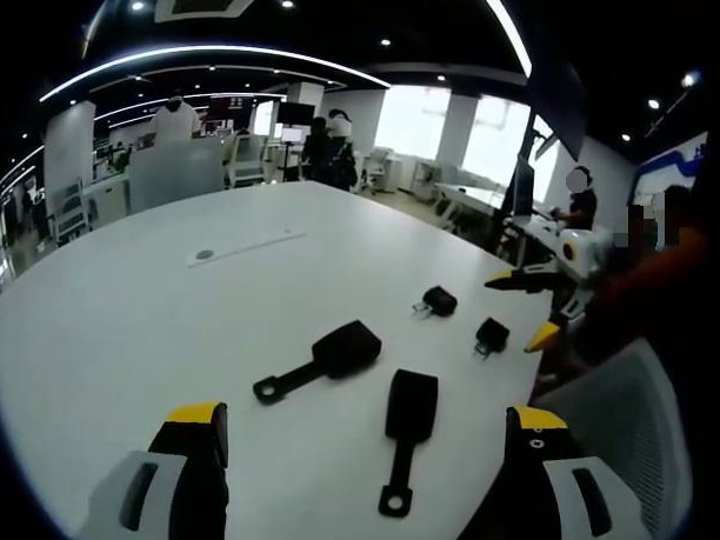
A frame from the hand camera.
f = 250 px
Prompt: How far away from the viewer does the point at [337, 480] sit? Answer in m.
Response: ~0.16 m

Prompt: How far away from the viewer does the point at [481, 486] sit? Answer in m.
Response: ~0.16 m

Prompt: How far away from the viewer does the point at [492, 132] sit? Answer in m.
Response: ~3.44 m

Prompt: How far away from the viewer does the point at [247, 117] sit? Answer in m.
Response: ~2.42 m

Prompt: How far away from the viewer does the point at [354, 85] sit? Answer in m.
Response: ~4.90 m

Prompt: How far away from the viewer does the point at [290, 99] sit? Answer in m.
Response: ~4.99 m

